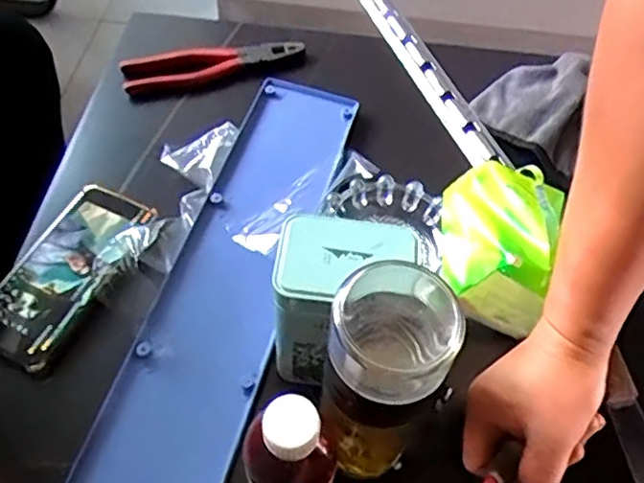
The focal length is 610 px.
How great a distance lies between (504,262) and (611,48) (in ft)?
0.548

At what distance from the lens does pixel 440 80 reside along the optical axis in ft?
2.180

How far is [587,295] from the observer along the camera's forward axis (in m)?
0.383

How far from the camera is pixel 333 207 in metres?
0.548

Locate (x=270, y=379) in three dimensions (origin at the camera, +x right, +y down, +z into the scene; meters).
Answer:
(-0.041, 0.111, 0.486)

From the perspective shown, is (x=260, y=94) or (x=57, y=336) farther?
(x=260, y=94)

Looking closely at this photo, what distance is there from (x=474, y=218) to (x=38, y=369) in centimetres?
35.9

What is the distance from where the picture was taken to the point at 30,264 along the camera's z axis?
0.514 meters

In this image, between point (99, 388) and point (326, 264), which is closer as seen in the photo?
point (326, 264)

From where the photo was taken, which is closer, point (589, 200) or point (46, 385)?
point (589, 200)

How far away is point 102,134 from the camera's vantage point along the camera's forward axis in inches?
25.08

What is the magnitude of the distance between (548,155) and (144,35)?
0.484 metres

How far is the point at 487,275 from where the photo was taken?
1.460ft

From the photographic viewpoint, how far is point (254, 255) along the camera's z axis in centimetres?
51.1

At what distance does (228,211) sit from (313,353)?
186 mm

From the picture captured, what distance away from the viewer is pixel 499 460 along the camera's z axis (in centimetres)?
40.1

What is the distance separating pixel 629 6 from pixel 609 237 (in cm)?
13.0

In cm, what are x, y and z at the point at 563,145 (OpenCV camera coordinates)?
(23.8, -9.5, 59.6)

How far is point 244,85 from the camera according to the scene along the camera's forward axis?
69.0 cm

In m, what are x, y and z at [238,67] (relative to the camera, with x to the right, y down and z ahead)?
(-0.094, -0.195, 0.678)

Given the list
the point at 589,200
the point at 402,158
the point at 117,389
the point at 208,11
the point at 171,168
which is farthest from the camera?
the point at 208,11

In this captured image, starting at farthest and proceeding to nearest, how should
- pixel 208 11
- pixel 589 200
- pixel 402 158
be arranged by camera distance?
1. pixel 208 11
2. pixel 402 158
3. pixel 589 200

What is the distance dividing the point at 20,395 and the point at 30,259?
0.113 metres
